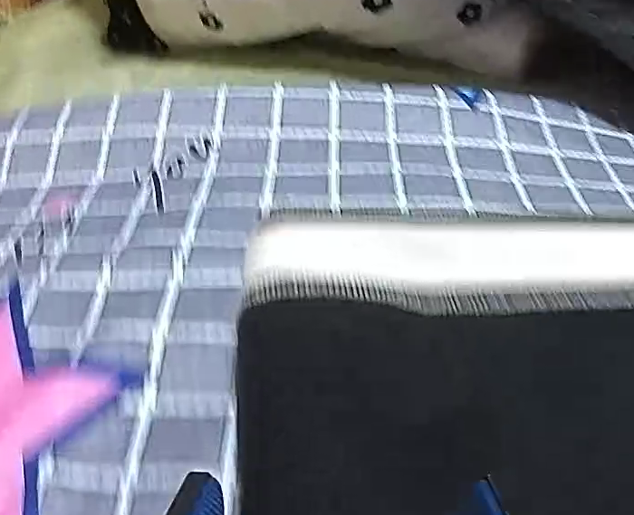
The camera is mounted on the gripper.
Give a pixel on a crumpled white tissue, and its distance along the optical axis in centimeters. Not found.
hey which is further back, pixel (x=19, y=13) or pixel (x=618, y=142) Pixel (x=19, y=13).
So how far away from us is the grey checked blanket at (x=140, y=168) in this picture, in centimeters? 37.5 cm.
